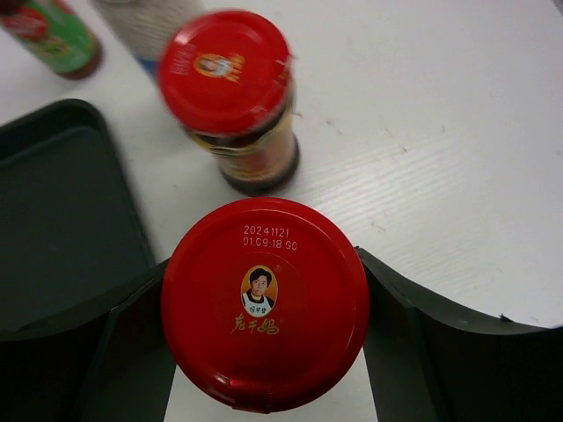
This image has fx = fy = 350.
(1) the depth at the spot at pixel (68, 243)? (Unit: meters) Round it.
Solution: 0.29 m
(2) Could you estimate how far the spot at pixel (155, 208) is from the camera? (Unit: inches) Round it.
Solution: 12 in
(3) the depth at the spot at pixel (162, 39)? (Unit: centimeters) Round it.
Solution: 20 cm
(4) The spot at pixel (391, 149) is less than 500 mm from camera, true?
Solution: Yes
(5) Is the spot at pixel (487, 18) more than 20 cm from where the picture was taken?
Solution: Yes
